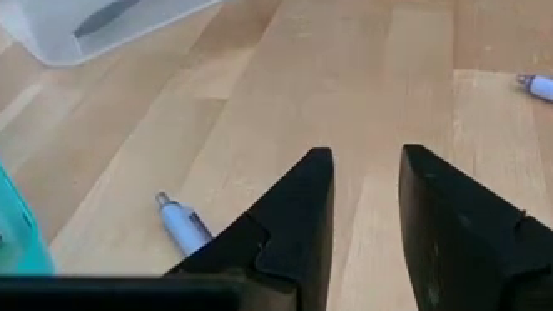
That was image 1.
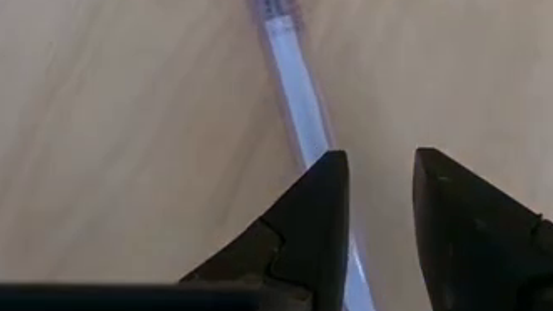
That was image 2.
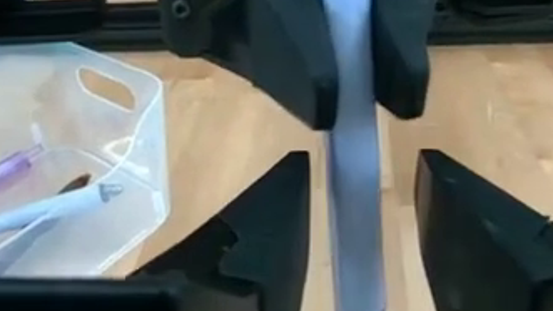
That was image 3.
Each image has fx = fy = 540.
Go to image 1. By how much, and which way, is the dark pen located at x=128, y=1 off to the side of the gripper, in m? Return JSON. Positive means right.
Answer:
{"right_m": -0.148}
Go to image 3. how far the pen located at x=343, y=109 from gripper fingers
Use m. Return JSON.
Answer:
{"value_m": 0.017}
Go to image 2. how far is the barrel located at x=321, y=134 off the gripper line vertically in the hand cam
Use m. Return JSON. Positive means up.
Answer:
{"up_m": 0.006}
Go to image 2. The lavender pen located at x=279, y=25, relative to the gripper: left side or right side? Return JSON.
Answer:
{"value": "left"}
